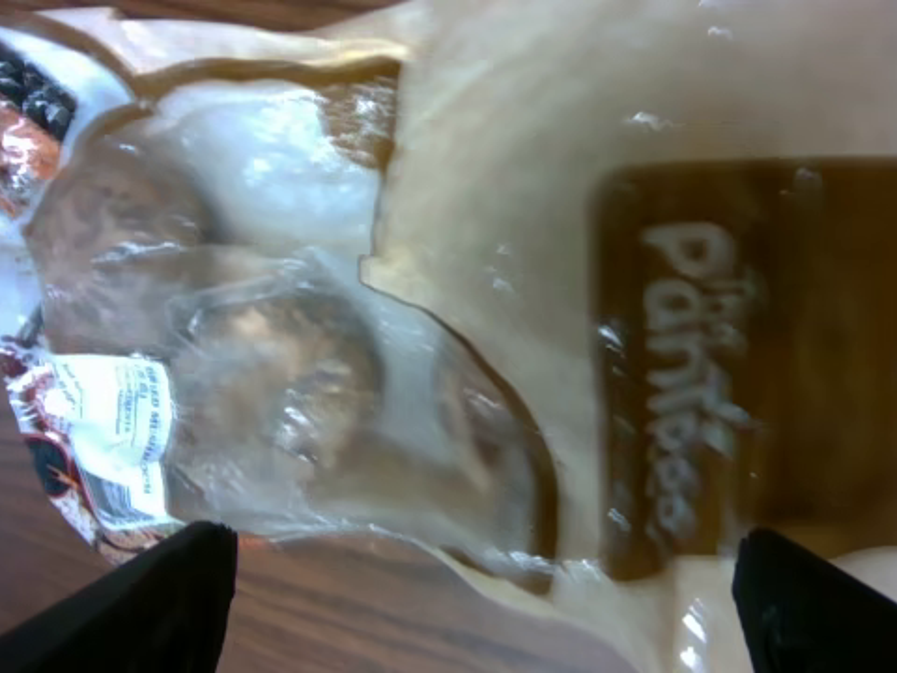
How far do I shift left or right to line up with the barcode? Left by 0.093 m.
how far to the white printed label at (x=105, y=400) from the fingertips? 0.106 m.
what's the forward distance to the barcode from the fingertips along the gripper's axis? 0.047 m.
